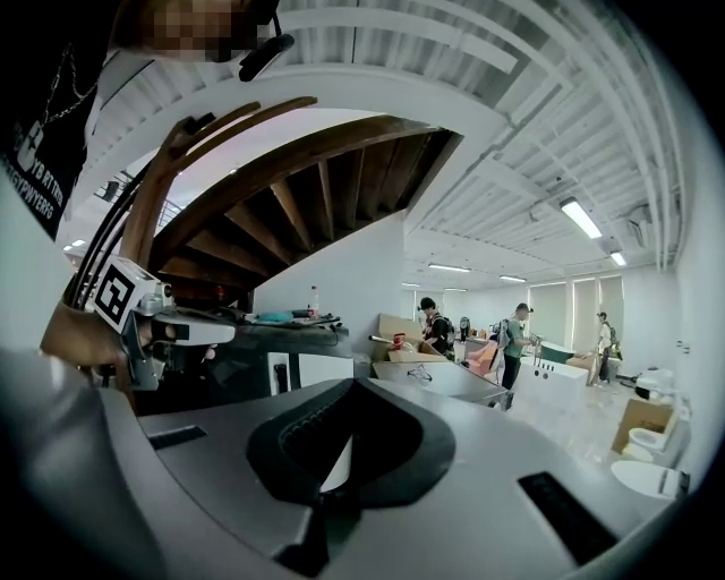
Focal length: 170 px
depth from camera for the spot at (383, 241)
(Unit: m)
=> 2.08 metres
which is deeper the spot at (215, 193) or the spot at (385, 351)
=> the spot at (385, 351)
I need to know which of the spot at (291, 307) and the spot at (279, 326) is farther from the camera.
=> the spot at (291, 307)
